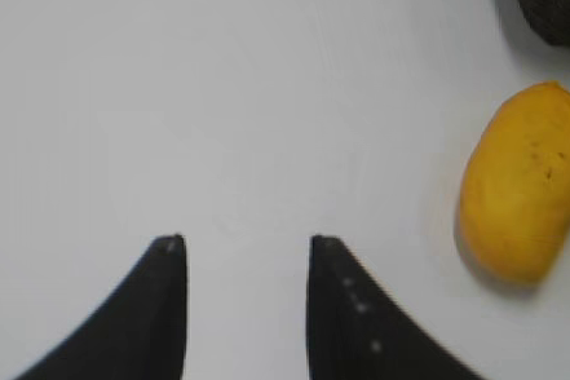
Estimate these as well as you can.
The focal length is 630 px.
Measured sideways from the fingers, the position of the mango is 14.7 cm to the right.
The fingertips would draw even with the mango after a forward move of 19.1 cm.
